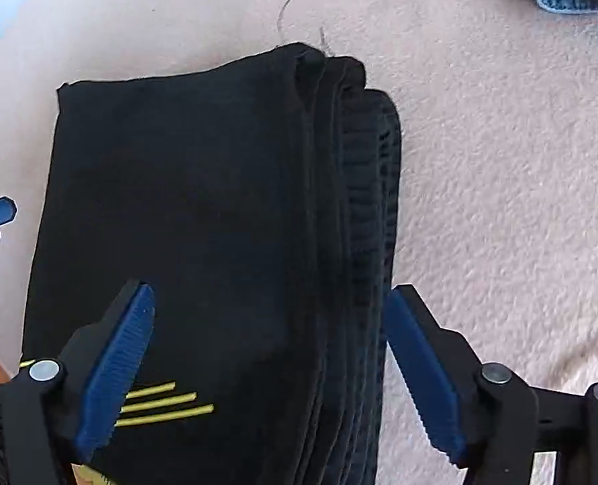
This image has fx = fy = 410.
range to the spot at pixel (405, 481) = 5 inches.
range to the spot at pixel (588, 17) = 5 inches.
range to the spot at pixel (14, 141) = 14 inches.
